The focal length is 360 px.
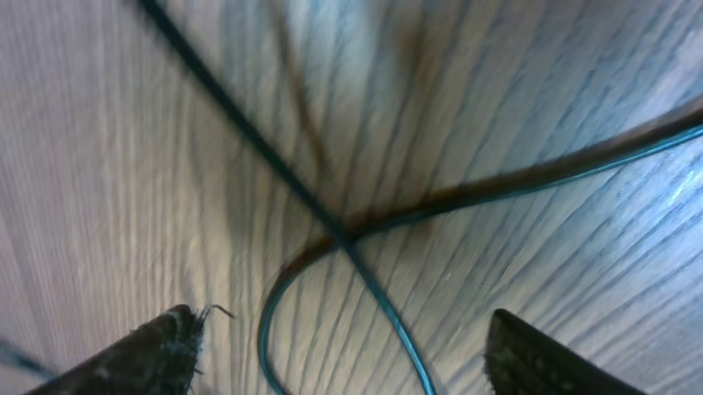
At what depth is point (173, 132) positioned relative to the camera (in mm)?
128

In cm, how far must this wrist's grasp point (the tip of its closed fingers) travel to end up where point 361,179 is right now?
4.8

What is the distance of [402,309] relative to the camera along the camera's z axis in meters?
0.142

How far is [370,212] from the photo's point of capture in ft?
0.411

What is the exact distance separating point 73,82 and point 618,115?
0.177m

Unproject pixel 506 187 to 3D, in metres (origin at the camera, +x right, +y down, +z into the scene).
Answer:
(0.049, -0.003, 0.110)

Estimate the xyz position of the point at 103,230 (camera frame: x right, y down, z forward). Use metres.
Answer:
(-0.111, 0.016, 0.161)

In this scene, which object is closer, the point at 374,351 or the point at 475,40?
the point at 475,40

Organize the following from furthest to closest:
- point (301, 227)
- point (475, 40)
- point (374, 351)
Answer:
point (374, 351)
point (301, 227)
point (475, 40)

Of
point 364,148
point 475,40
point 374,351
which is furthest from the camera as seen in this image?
point 374,351

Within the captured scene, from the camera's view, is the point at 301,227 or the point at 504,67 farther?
the point at 301,227

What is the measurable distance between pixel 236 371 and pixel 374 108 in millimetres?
160

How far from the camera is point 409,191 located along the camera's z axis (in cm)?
11.8

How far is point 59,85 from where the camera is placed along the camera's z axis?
0.130 metres

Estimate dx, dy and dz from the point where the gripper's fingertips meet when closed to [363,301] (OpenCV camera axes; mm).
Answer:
(6, 8, 50)

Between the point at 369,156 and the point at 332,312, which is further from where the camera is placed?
the point at 332,312

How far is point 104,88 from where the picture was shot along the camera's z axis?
4.96 inches

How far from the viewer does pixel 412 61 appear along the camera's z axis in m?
0.100

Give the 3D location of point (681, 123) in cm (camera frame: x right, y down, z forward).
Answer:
(8.7, -1.9, 9.2)

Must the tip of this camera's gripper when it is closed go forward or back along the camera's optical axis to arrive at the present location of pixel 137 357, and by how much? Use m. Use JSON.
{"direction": "back", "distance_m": 0.030}

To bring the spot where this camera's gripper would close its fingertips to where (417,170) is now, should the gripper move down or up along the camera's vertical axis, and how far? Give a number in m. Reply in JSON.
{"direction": "up", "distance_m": 0.043}

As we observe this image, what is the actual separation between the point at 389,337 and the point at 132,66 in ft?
0.465

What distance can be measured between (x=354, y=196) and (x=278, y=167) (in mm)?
28

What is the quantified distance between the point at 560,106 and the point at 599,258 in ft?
0.175

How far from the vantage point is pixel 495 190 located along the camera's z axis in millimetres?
111

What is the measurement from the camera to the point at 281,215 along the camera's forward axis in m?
0.134

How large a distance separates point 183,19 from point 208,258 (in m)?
0.094
